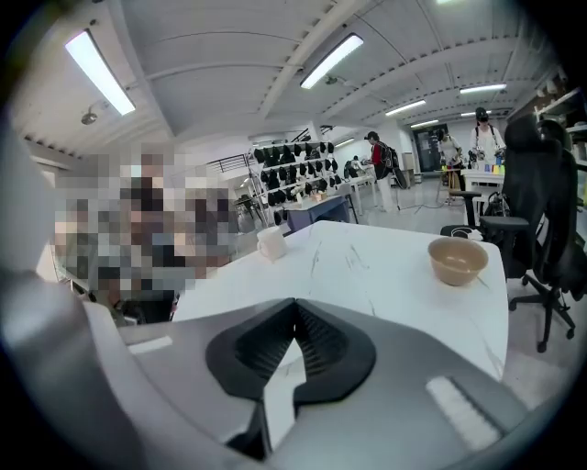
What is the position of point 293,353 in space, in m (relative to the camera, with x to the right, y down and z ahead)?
(-0.006, 0.175, 0.159)

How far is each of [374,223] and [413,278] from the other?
2436mm

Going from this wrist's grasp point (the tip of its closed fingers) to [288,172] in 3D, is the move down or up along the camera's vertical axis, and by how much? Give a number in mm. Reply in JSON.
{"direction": "up", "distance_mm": 1222}

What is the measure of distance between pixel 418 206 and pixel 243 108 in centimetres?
421.0

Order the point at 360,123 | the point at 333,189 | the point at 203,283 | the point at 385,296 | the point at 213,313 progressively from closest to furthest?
the point at 385,296
the point at 213,313
the point at 203,283
the point at 333,189
the point at 360,123

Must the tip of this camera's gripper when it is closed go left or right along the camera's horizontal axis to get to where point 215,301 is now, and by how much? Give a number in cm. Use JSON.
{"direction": "left", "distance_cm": 20.5}

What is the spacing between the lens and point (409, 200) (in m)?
2.825

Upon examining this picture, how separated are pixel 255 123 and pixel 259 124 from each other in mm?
90

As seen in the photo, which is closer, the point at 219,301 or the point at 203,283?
the point at 219,301

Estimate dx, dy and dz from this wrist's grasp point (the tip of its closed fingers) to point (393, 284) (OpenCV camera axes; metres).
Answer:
(0.188, 0.048, 0.115)

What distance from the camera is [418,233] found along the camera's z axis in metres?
0.332

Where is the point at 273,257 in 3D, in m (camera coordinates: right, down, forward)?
(-0.077, 0.089, 0.454)

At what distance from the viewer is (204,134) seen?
2163 millimetres

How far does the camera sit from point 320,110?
311.9 cm

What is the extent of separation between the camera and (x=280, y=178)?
257.6cm

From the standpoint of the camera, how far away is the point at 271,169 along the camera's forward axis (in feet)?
7.956

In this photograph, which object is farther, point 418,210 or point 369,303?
point 418,210

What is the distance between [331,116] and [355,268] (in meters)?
4.442

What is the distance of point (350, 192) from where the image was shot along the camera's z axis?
215.9 cm

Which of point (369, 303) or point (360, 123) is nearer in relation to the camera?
point (369, 303)

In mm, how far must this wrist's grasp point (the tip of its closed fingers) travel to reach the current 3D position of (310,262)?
283

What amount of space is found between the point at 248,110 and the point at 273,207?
7.248 ft

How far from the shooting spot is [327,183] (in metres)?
3.107

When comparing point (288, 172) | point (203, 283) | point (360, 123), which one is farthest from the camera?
point (360, 123)

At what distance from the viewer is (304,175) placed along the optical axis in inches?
112.99

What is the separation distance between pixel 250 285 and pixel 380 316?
1.001 ft

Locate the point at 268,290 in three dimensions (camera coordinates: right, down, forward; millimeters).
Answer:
(-69, 144, 314)
